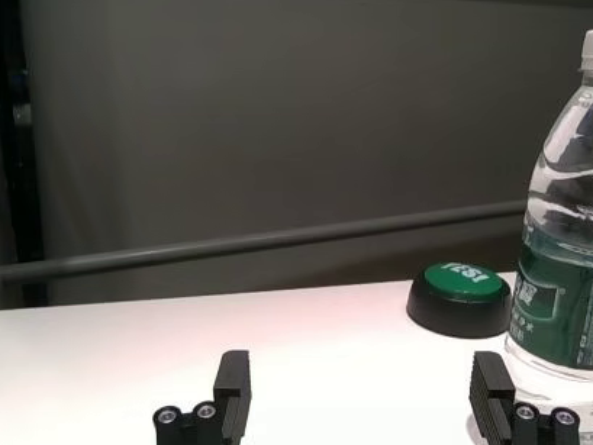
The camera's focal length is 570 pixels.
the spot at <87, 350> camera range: 41.6 centimeters
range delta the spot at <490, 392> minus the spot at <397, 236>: -94.1 centimeters
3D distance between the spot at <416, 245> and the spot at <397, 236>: 5.0 centimeters
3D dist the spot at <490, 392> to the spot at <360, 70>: 86.0 centimeters
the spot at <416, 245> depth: 111.0 centimeters
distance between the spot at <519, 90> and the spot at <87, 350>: 95.0 centimeters
